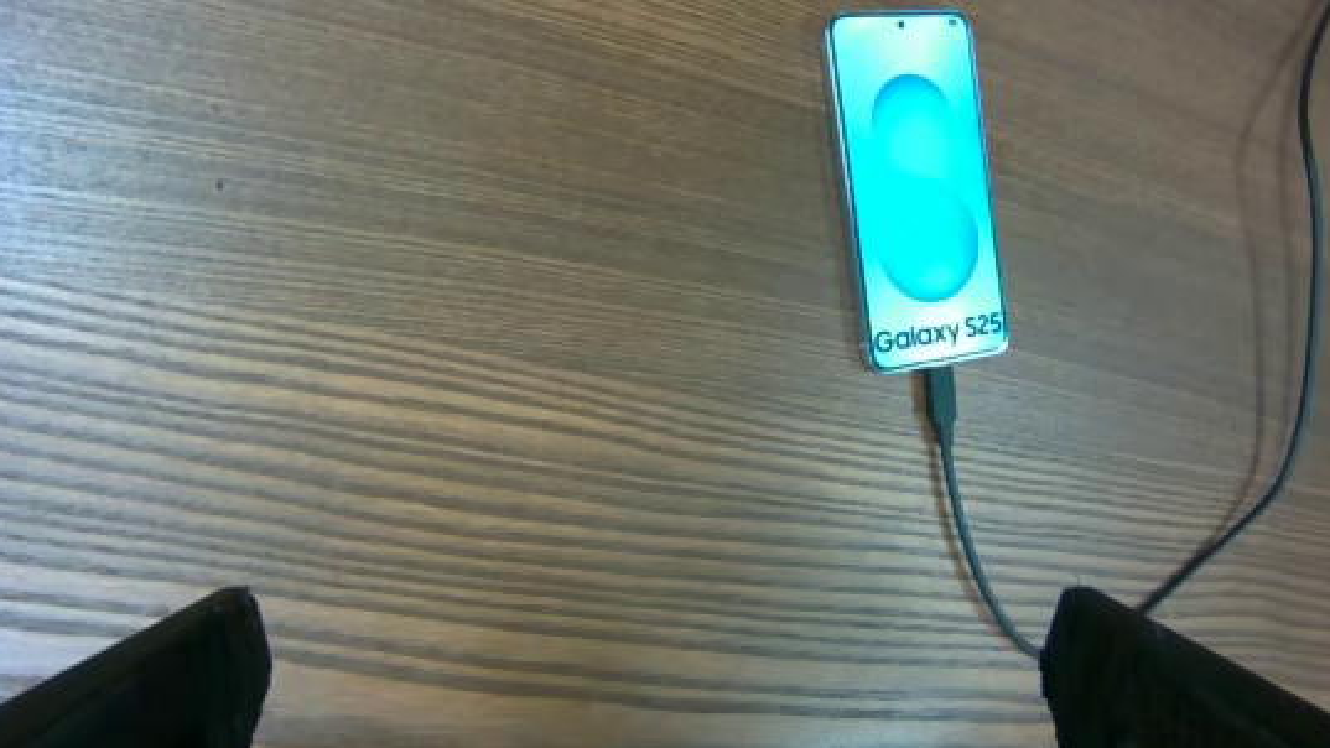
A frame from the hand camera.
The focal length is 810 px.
Please tell me how long the phone is.
Answer: 14.4 centimeters
